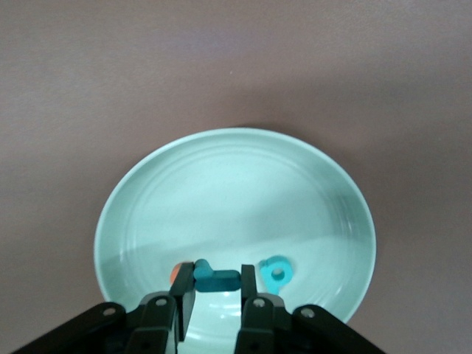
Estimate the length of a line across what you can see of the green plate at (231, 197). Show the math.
Physical size ≈ 18.3 cm
Edges: (101, 214), (373, 228)
Size in pixels = √((373 − 101)² + (228 − 214)²) = 272 px
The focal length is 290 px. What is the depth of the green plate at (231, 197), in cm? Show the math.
Distance = focal length × physical size ÷ size in pixels = 290 × 18.3 ÷ 272 = 19.5 cm
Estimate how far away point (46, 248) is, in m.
0.225
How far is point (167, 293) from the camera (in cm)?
12.5
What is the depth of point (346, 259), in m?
0.217
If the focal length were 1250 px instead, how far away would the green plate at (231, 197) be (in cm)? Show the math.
Distance = focal length × physical size ÷ size in pixels = 1250 × 18.3 ÷ 272 = 84.1 cm
